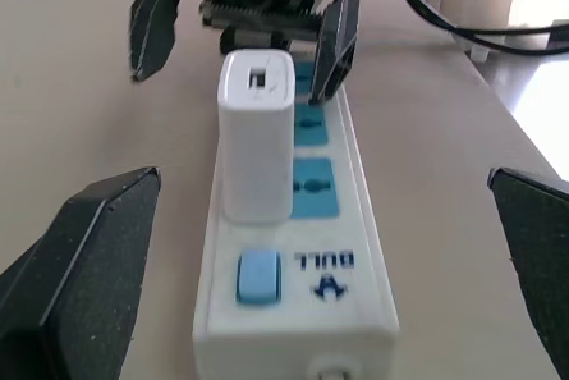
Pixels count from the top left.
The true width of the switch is 0.5 inches.
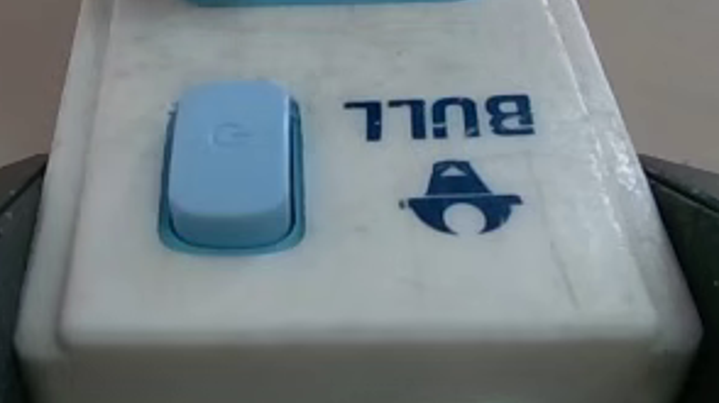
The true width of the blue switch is 0.5 inches.
